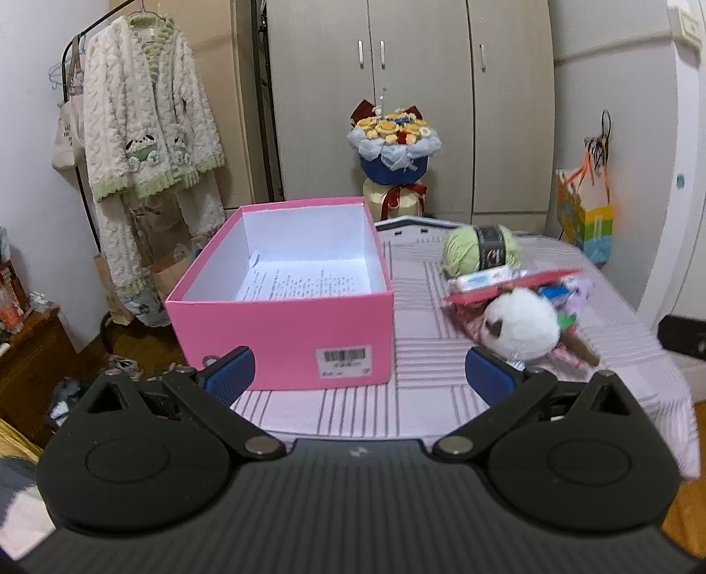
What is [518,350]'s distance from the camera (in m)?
0.295

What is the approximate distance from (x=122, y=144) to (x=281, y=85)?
0.576 m

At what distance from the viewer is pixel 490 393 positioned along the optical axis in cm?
11.0

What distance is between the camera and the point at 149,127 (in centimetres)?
82.0

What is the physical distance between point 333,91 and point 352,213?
2.382 feet

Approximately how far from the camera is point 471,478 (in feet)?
0.160

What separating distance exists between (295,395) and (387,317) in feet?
0.420

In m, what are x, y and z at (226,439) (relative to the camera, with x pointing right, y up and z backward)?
(-0.028, -0.036, -0.060)

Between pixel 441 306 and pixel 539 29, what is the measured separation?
47.13 inches

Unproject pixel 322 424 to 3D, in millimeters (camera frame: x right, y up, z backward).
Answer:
(-31, -140, -280)

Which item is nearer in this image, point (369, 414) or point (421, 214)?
point (369, 414)

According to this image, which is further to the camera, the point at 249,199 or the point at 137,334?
the point at 137,334

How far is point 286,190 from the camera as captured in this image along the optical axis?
118.7 centimetres

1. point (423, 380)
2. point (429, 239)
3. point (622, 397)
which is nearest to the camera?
point (622, 397)

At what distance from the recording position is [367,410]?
293mm

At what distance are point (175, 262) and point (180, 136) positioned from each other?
1.609 ft

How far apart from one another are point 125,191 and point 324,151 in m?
0.698

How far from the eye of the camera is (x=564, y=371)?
30.5 cm

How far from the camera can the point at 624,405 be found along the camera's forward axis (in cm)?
6.1

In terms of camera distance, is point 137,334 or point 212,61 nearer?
point 212,61

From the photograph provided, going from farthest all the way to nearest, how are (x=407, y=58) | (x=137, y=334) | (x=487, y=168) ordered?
1. (x=137, y=334)
2. (x=487, y=168)
3. (x=407, y=58)

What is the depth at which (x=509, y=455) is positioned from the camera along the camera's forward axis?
0.053 m

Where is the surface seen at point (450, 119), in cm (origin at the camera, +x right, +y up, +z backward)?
(33.6, 54.1, -105.2)
